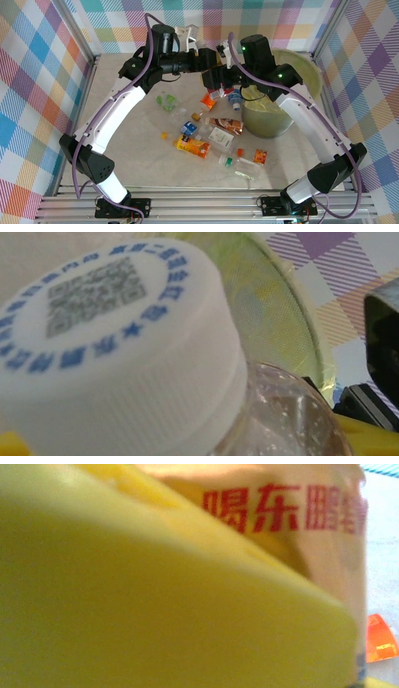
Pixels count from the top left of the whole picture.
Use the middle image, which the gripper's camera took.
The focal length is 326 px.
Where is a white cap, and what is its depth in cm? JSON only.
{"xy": [102, 356], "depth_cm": 4.6}
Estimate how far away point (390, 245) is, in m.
0.562
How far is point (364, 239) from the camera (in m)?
0.582
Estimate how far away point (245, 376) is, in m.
0.061
